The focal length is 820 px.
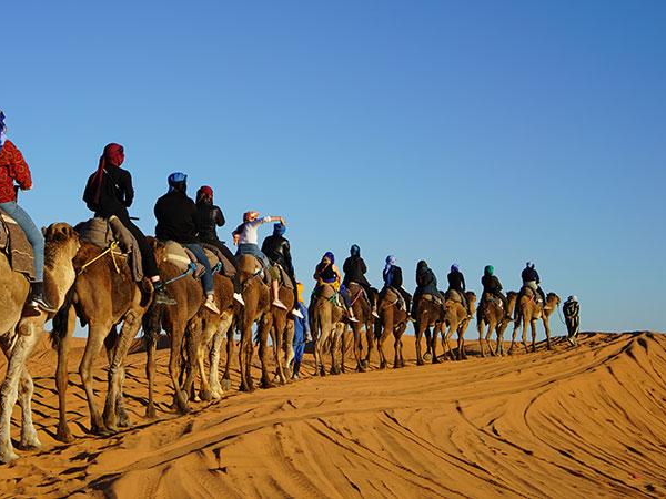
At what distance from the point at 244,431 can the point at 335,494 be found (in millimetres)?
2005

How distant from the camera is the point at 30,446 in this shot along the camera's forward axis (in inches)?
340

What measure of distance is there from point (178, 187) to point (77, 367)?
1508cm

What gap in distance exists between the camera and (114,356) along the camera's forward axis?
10521mm

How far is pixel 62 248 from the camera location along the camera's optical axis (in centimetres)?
882

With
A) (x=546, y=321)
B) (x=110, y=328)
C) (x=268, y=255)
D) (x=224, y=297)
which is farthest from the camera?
(x=546, y=321)

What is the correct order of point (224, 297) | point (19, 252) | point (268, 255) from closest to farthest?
point (19, 252)
point (224, 297)
point (268, 255)

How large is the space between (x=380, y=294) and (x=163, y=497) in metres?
17.9

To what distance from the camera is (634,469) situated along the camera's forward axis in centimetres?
1036

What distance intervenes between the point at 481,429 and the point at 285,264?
7.23 metres

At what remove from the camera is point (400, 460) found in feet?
26.8

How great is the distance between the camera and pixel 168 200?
40.8 feet

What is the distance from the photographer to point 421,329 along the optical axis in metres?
24.7

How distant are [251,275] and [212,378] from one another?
6.54ft

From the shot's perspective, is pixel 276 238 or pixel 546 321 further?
pixel 546 321

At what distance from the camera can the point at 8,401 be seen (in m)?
8.31

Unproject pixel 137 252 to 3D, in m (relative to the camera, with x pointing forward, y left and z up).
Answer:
(10.09, 2.43, -0.03)

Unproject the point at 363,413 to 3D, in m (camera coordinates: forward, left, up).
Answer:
(10.21, -0.38, -2.05)

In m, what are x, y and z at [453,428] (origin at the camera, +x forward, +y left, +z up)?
(10.71, -1.57, -2.35)

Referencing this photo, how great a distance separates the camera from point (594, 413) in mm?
14328

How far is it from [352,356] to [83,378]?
24.7 metres

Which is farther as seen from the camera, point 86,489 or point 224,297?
point 224,297

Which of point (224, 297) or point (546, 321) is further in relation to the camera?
point (546, 321)
